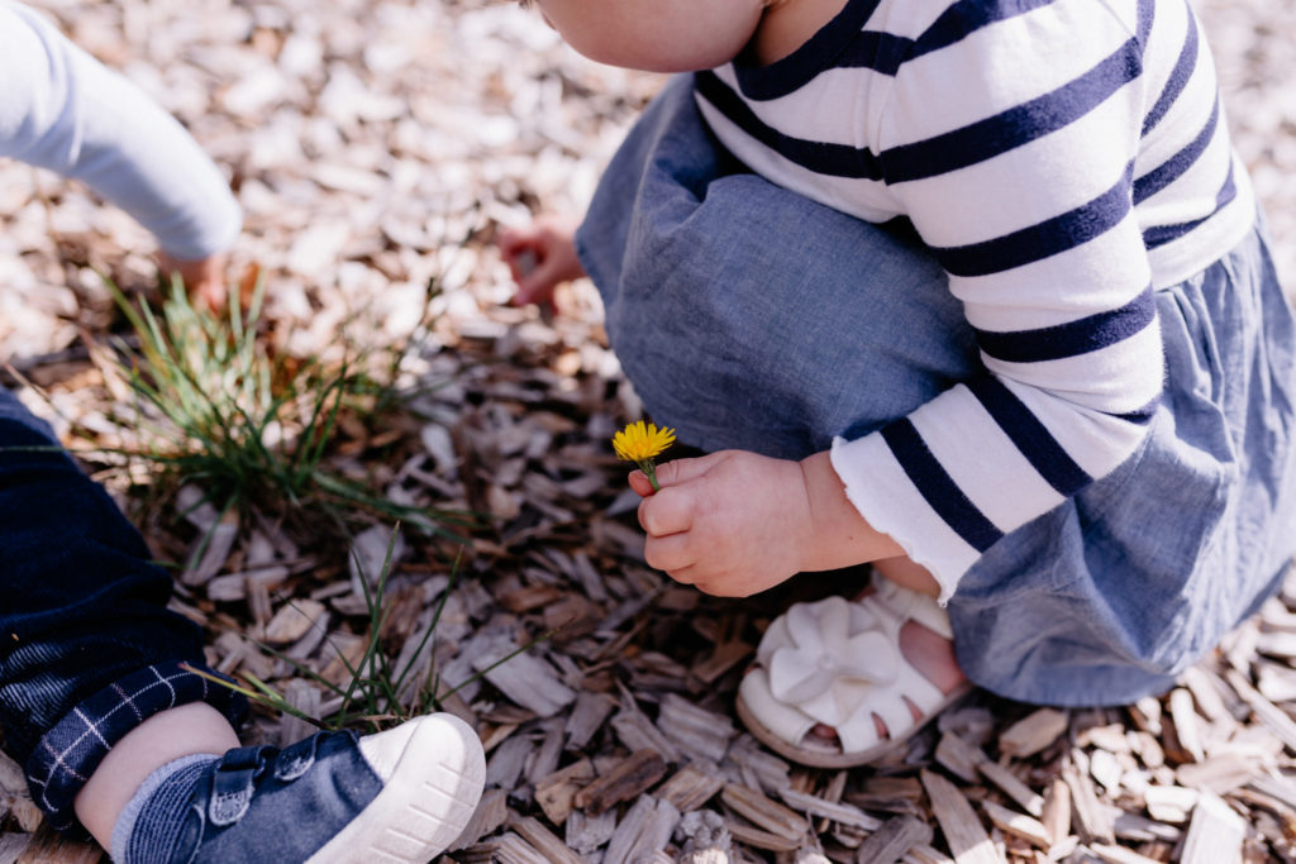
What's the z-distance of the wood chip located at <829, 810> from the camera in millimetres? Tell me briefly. It's roughly 599 millimeters from the lens.
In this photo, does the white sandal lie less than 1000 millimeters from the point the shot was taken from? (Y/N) Y
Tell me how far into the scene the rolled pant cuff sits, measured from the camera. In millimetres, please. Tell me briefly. It's about 524 millimeters away.
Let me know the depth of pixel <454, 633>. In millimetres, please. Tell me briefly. Pixel <454, 633> sits about 639 millimeters away.
